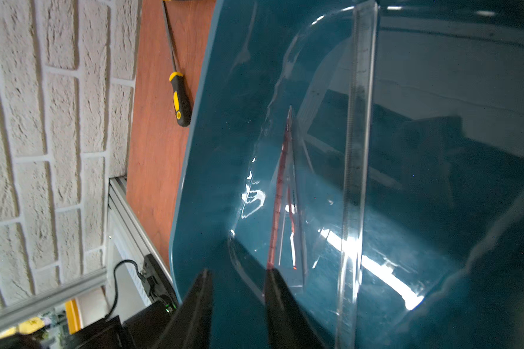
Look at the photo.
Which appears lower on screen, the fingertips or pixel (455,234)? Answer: the fingertips
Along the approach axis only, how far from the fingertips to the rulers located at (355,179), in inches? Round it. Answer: 2 inches
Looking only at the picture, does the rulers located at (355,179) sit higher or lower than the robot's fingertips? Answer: higher
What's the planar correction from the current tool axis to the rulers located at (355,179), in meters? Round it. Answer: 0.07 meters right and 0.03 meters up
